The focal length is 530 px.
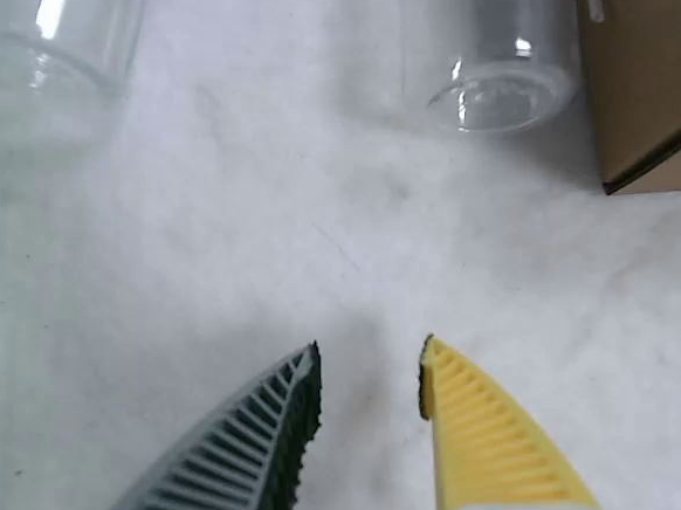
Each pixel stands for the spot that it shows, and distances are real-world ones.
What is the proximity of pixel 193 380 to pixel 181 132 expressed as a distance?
9.8 cm

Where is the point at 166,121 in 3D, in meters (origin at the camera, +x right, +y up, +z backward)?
(-0.070, 0.054, -0.214)

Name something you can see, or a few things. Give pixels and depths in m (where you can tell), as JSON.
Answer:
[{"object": "cardboard box", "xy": [664, 87], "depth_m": 0.146}, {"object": "clear bottle", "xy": [500, 82]}]

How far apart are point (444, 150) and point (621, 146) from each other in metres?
0.06

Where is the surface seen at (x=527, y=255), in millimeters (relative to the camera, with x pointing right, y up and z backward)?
(70, 0, -198)

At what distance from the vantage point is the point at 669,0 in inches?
5.41

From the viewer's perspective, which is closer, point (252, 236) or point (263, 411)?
point (263, 411)

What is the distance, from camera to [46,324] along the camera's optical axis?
8.22 inches

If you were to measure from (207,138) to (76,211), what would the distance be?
0.06 m

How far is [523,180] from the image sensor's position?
0.20 m

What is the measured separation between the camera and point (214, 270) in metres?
0.21

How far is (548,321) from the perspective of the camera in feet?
0.64

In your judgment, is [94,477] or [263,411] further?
[94,477]

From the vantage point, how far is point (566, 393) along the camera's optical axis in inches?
7.51

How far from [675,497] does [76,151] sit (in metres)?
0.26

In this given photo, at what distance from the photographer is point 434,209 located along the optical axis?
0.20 m

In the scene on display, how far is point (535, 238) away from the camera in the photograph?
0.652 ft
